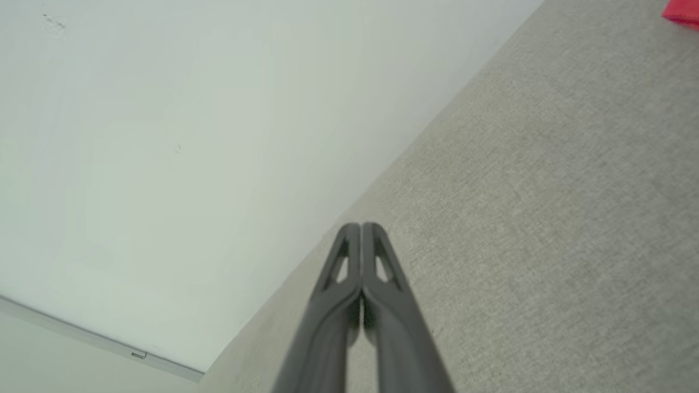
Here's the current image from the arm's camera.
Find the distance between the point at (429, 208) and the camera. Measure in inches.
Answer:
About 12.5 inches.
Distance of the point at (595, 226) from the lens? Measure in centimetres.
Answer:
The camera is 18.4 centimetres from the point at (595, 226).
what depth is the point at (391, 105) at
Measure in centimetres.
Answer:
Estimated at 63.5 centimetres.
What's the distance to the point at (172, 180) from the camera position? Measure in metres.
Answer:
Looks like 0.723 metres.
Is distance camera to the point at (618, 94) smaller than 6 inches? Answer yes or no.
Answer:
No
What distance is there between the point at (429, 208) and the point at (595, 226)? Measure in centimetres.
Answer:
Just about 14.4 centimetres.
